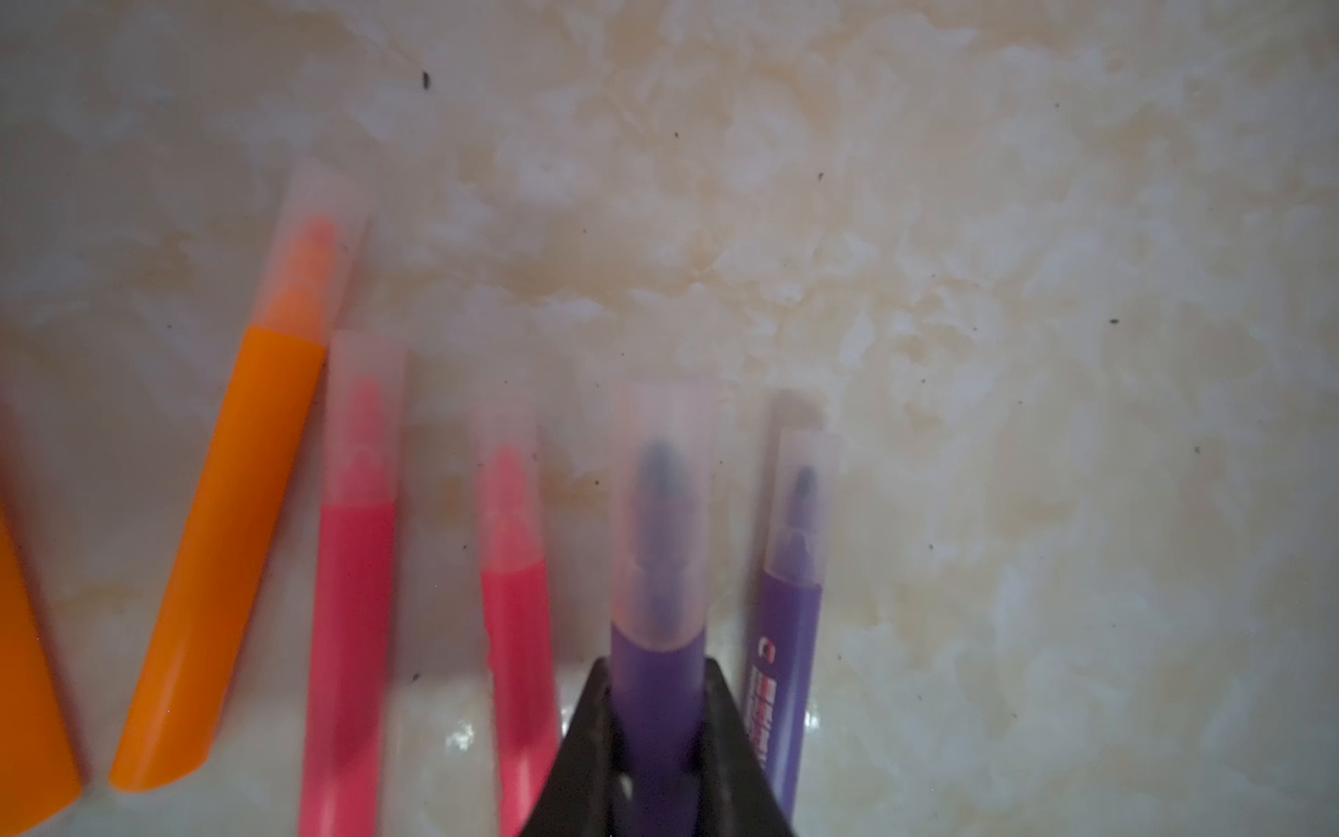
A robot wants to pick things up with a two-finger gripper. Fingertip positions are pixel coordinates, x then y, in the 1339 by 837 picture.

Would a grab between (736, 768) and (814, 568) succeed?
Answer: No

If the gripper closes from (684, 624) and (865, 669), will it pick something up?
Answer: Yes

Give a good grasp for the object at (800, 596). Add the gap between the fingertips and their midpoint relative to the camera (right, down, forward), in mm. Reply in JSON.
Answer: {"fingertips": [[709, 640], [841, 661]], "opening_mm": 37, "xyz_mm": [33, 58, 124]}

